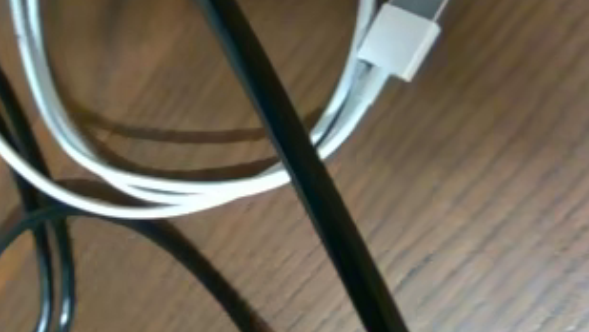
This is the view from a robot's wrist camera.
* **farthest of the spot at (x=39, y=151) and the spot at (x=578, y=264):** the spot at (x=39, y=151)
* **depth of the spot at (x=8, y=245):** 19.4 cm
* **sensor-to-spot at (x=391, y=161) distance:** 16.2 cm
